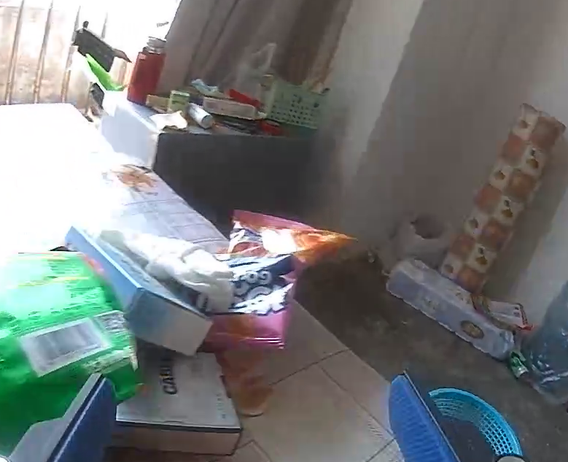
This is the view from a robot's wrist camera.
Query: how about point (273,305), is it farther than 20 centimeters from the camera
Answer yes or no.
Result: yes
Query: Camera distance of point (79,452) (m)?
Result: Depth: 0.083 meters.
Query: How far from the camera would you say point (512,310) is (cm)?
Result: Its depth is about 148.2 centimeters.
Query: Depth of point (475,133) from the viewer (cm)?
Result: Point (475,133) sits about 170.9 centimeters away.
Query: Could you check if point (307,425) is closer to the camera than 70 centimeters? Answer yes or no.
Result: yes
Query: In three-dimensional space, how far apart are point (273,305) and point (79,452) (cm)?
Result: Approximately 25.4 centimeters.
